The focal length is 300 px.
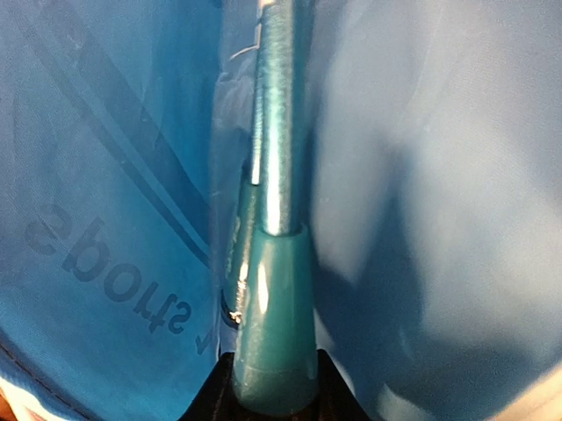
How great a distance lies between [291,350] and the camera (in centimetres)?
6.8

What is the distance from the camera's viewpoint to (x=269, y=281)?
7.0cm

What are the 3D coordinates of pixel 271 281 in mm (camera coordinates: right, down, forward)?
(0, 17, 70)

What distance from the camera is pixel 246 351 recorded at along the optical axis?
0.070 metres

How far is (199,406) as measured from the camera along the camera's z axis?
61mm

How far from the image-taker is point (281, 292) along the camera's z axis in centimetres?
6.9

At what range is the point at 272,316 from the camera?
2.70 inches

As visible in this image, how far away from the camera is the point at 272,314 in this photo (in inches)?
2.70

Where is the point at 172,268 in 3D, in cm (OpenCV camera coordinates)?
(-4.0, 2.3, 11.4)

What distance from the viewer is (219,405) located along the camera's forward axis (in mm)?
62

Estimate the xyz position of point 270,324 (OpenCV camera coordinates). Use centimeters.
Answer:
(-0.1, 2.7, 6.8)

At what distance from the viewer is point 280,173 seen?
0.077 metres
